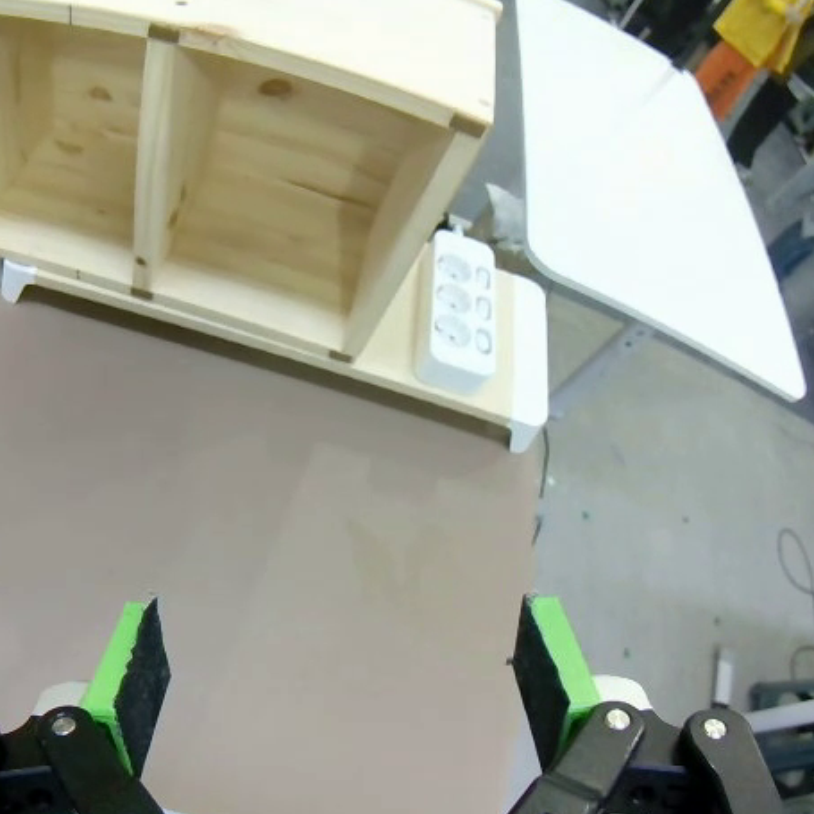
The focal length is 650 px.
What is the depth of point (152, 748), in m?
0.457
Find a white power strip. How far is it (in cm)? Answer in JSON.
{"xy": [457, 337], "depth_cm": 59.6}
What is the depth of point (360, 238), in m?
0.645
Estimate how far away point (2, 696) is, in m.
0.440
